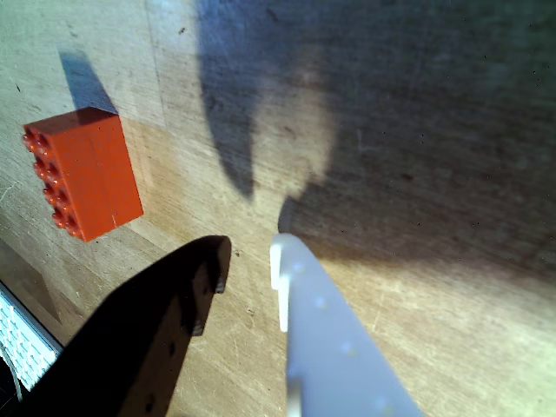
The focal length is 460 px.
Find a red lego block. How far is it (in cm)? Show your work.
Pixel: (82, 175)
Edges: (66, 113), (106, 233)
Size in the image = sqrt((106 - 66)**2 + (233 - 113)**2) = 126 px
Real size ~ 4.2 cm
Depth = focal length * real size / size in the image = 460 * 4.2 / 126 = 15.3 cm
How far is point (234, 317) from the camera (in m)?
0.165
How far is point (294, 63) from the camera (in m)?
0.095
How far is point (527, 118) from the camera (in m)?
0.071
